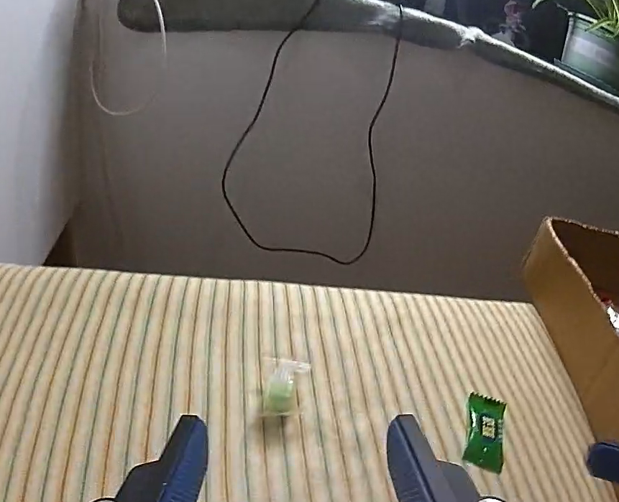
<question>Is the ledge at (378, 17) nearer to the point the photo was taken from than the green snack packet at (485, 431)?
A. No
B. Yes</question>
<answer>A</answer>
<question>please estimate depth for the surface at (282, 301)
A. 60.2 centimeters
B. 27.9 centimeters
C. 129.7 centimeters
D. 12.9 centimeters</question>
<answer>B</answer>
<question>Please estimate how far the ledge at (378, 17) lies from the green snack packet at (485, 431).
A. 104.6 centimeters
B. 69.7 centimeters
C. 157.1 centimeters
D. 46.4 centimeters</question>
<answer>D</answer>
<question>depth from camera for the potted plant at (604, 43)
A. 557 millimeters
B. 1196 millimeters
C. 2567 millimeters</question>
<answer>A</answer>
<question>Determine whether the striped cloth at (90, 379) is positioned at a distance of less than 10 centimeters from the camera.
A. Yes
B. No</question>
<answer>B</answer>
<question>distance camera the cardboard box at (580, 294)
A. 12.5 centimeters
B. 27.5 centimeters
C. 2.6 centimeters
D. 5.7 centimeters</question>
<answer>B</answer>
